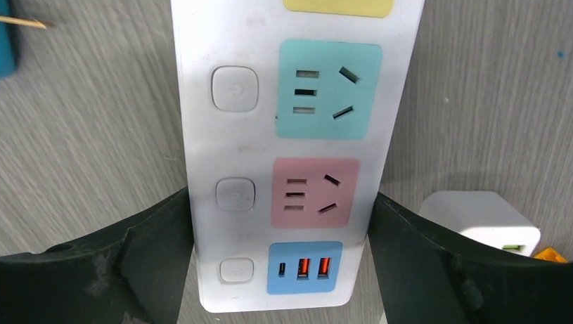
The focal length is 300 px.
Need the farther of the surface at [551, 223] and the surface at [164, 244] from the camera. Tell me briefly.
Answer:
The surface at [551, 223] is more distant.
How far apart, point to point, are the surface at [551, 223] and the surface at [290, 317] (millimeters)? Tell me briefly.
Answer:
I'd say 180 mm.
How far is the surface at [549, 133] from me, looking through this camera (millimeters)? Tell me briefly.
Answer:
The depth is 157 mm.
Find the depth of the surface at [309, 232]. Measure in millimeters. Tell me briefly.
Answer:
About 123 mm from the camera.
How far into the scene is the surface at [505, 223], counting from the camera (millimeters)? Tell me briefly.
Answer:
That's 147 mm.
What's the distance to the surface at [344, 142] from the camera position (millimeters)? Tell me briefly.
Answer:
I'd estimate 106 mm.
How far does the surface at [290, 317] lie from the point of view of this shot (millimeters)? Tell me briefly.
Answer:
Estimated at 208 mm.
